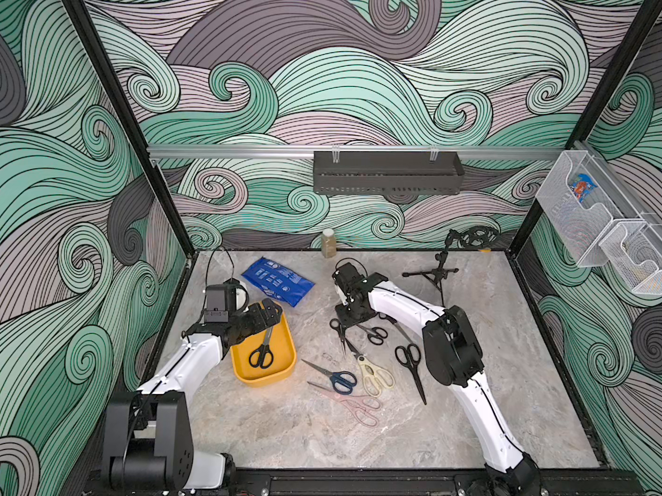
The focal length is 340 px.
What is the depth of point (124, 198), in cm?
90.8
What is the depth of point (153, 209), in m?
1.052
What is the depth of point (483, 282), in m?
1.149
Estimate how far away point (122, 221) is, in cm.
89.7
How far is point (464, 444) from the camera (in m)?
0.817
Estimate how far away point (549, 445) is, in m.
0.816
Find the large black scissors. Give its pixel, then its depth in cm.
(404, 355), 96.9 cm
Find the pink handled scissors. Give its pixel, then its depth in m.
(363, 407), 0.871 m
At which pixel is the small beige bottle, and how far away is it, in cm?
(328, 241), 115.7 cm
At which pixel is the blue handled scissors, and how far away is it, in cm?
(342, 382), 91.2 cm
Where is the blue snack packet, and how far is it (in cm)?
(279, 282), 110.6 cm
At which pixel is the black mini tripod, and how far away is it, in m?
(438, 274), 1.076 m
